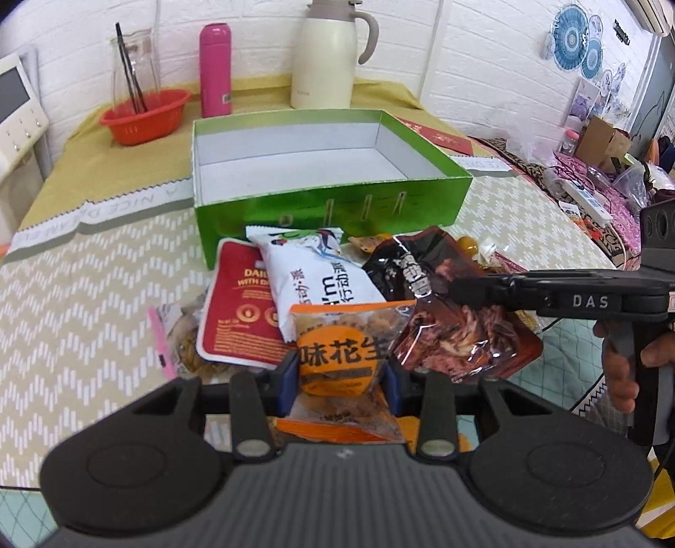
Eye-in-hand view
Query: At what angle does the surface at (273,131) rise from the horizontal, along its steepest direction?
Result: 88°
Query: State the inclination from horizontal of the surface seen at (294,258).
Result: 2°
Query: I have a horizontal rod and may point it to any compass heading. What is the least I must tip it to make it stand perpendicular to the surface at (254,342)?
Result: 74°
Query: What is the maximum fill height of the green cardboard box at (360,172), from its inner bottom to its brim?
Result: 68 millimetres
